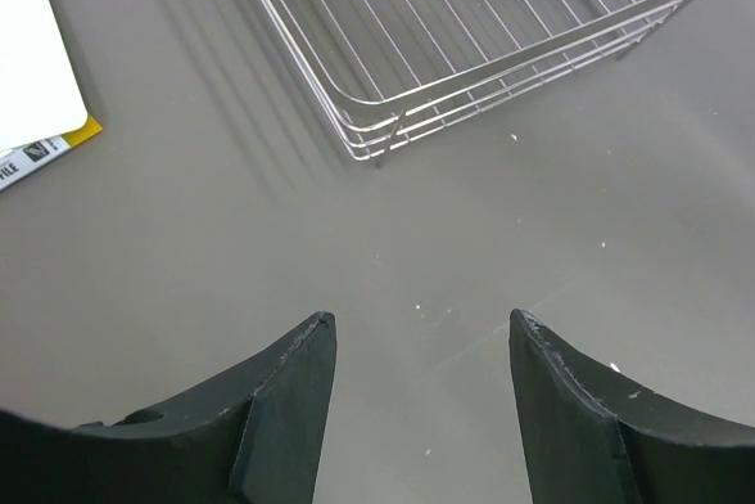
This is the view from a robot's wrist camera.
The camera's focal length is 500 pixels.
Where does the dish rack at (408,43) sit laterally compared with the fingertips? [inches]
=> left by 0.4
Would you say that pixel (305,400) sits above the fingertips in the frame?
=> no
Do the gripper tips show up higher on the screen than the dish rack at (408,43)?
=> no
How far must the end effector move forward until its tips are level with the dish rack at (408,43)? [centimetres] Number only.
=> 30.9
